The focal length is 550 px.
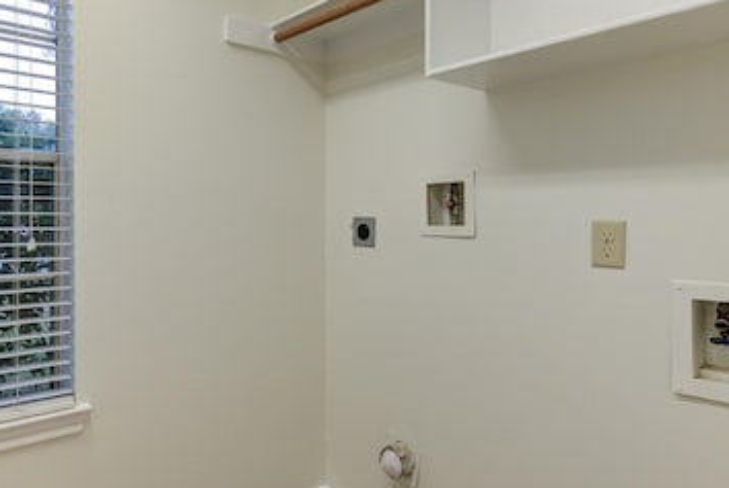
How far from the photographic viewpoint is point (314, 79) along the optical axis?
217 cm

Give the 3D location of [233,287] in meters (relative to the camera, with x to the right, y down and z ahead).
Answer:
(-0.48, 0.15, 1.93)

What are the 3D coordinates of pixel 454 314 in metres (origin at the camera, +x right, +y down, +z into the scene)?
(0.27, 0.22, 1.84)

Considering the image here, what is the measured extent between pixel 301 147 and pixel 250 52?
41 centimetres

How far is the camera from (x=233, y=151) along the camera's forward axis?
1.91 m

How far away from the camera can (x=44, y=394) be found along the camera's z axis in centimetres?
150

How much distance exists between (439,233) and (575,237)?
1.42ft

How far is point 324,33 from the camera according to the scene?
2018 mm

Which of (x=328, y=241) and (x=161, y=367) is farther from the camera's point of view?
(x=328, y=241)

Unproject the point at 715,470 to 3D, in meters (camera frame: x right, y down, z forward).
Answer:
(0.76, 0.50, 1.37)

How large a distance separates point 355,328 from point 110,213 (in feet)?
3.34

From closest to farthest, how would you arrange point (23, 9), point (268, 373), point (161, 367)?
1. point (23, 9)
2. point (161, 367)
3. point (268, 373)

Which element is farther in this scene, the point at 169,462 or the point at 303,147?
the point at 303,147

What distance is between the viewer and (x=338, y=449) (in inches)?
89.0

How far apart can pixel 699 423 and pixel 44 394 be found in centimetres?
167

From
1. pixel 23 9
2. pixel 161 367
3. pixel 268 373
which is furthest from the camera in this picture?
pixel 268 373

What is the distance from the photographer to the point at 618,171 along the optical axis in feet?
4.84

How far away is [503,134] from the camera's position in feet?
5.55

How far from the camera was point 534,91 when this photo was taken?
1.62 metres

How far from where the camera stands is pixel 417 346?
1.96 m

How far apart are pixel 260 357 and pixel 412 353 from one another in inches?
21.8

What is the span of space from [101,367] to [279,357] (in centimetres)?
69
